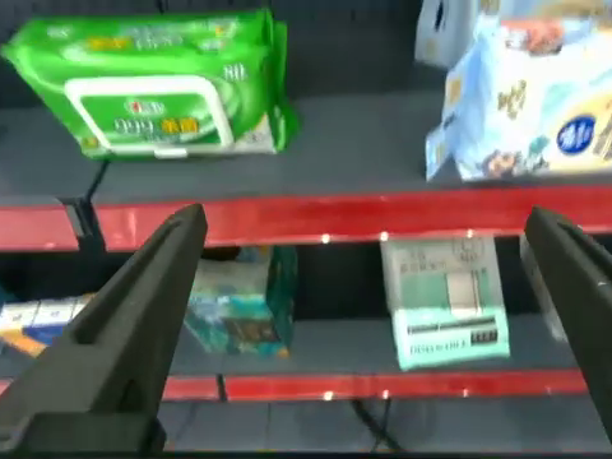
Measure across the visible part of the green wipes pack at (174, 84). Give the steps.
Physical span ≈ 18.4 cm
Edge pixels: (36, 91), (283, 80)
Span in the image = √((283 − 36)² + (91 − 80)²) = 247 px
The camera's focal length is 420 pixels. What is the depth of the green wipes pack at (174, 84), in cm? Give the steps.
Depth = focal length × physical span / span in the image = 420 × 18.4 / 247 = 31.3 cm
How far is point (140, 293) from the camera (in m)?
0.09
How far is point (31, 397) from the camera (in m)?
0.07
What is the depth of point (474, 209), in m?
0.34
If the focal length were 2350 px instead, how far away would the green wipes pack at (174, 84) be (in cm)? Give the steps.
Depth = focal length × physical span / span in the image = 2350 × 18.4 / 247 = 175.1 cm
